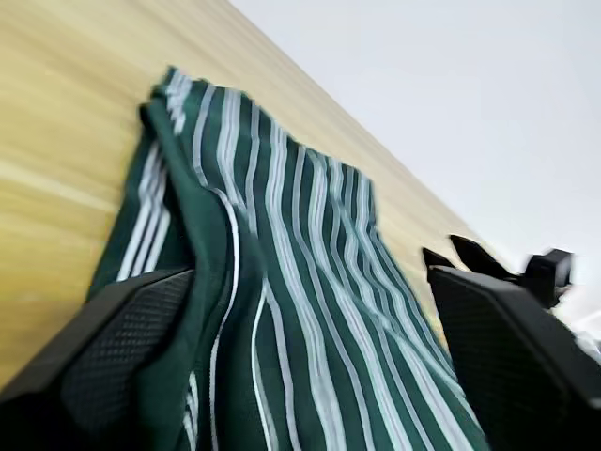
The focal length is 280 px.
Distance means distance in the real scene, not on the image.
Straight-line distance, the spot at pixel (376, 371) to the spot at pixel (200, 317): 12 centimeters.
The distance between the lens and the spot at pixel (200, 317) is 10 centimeters.
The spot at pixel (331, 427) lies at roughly 13 centimeters from the camera.
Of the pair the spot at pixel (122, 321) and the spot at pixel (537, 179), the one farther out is the spot at pixel (537, 179).
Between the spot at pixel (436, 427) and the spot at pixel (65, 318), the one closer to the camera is the spot at pixel (65, 318).
